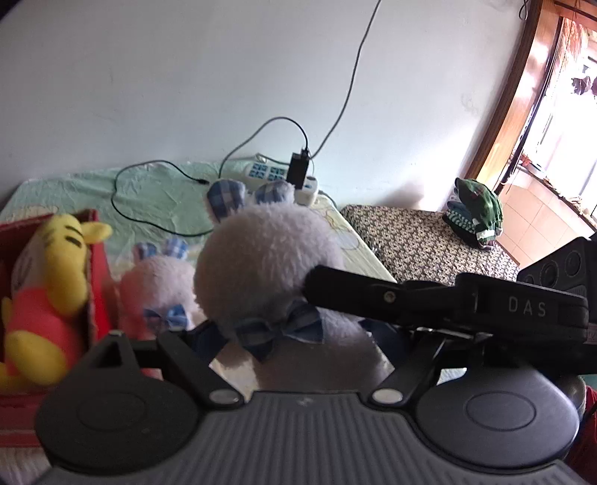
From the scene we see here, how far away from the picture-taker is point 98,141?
0.453 metres

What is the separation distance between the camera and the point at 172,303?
0.697 ft

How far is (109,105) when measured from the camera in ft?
1.378

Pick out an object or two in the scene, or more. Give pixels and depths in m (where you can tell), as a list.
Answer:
- power strip (261, 174): 0.570 m
- cable (113, 196)
- black charger (299, 168): 0.523 m
- small rabbit (161, 284): 0.205 m
- red box (99, 284): 0.183 m
- green cloth (478, 209): 0.924 m

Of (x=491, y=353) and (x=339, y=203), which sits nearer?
(x=491, y=353)

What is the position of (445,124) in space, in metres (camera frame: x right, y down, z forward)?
(0.527, -0.473, 0.901)

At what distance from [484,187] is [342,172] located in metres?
0.626

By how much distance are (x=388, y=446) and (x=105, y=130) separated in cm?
68.3

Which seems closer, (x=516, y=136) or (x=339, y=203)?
(x=339, y=203)

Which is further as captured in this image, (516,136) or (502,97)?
(516,136)

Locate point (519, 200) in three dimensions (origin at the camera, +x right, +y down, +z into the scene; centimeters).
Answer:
(184.4, -40.5, 189.0)

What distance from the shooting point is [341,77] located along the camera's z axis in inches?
24.77

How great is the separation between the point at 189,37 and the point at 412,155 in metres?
0.828

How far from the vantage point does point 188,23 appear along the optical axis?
38.7 cm

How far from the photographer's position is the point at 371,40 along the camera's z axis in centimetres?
57.8

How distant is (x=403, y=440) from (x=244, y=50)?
66.8 cm

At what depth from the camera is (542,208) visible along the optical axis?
1.705 m

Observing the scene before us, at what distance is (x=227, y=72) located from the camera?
50.7 centimetres
